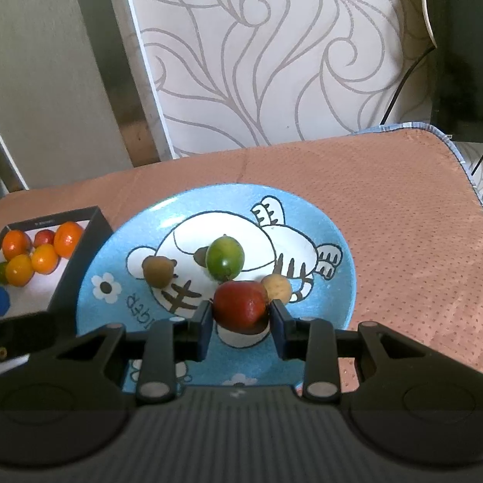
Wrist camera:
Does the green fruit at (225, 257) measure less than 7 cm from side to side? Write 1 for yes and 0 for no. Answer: 1
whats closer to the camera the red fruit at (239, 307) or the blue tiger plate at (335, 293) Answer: Looks like the red fruit.
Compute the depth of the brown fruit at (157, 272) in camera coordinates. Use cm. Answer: Depth: 21.9 cm.
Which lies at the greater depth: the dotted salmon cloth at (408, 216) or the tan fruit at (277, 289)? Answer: That would be the dotted salmon cloth.
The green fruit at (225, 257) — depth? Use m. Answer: Roughly 0.213 m from the viewpoint.
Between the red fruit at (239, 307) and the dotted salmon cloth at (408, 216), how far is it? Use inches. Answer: Around 8.3 in.
